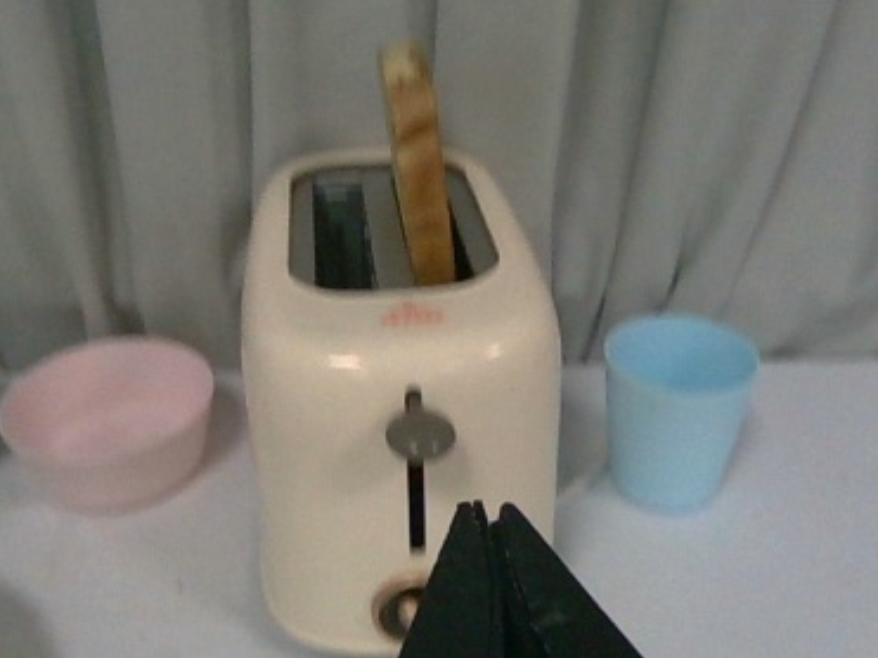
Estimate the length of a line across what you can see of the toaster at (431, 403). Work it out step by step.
Real size ≈ 12.0 cm
Opposite edges: (247, 403), (557, 403)
Size in the image = 557 - 247 = 310 px
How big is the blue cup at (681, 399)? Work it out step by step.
Real size ≈ 10.3 cm
Opposite edges: (681, 315), (681, 512)
Size in the image = 512 - 315 = 197 px
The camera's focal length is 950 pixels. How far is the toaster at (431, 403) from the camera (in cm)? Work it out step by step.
Distance = focal length · real size / size in the image = 950 · 12.0 / 310 = 36.8 cm
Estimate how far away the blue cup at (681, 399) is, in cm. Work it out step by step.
Distance = focal length · real size / size in the image = 950 · 10.3 / 197 = 49.7 cm
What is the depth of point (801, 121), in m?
0.510
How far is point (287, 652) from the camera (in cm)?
41.7
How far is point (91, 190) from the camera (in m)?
0.531
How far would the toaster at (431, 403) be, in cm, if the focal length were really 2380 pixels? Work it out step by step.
Distance = focal length · real size / size in the image = 2380 · 12.0 / 310 = 92.1 cm
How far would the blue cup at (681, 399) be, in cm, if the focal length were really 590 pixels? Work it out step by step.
Distance = focal length · real size / size in the image = 590 · 10.3 / 197 = 30.8 cm
